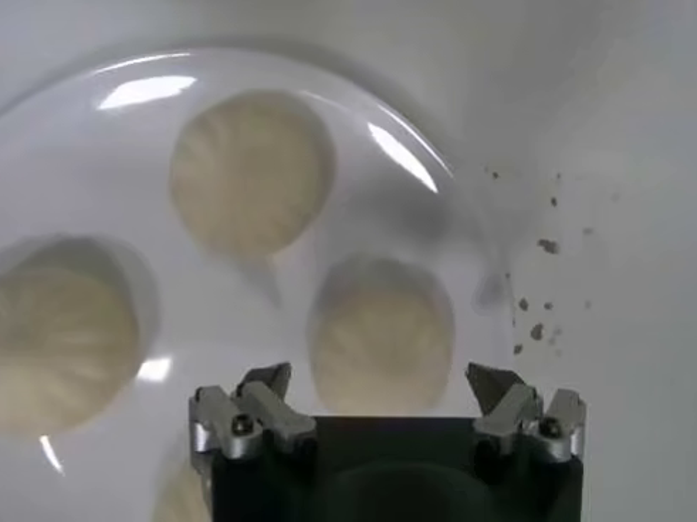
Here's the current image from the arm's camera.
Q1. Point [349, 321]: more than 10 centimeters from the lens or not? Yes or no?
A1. Yes

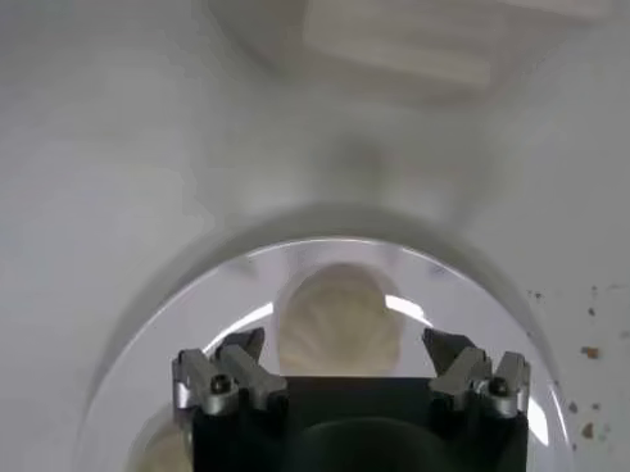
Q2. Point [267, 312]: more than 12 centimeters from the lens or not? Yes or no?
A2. Yes

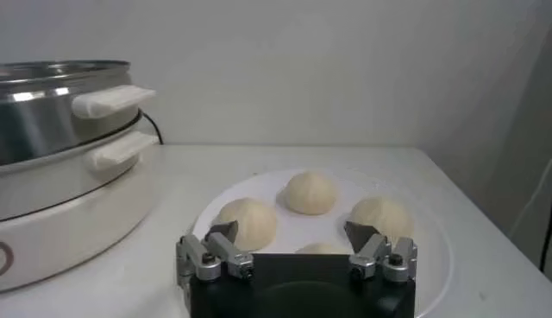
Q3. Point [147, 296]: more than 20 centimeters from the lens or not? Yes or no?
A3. Yes

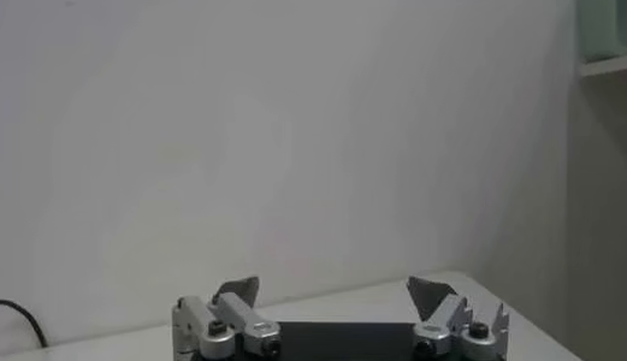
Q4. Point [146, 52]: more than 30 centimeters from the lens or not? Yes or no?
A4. Yes

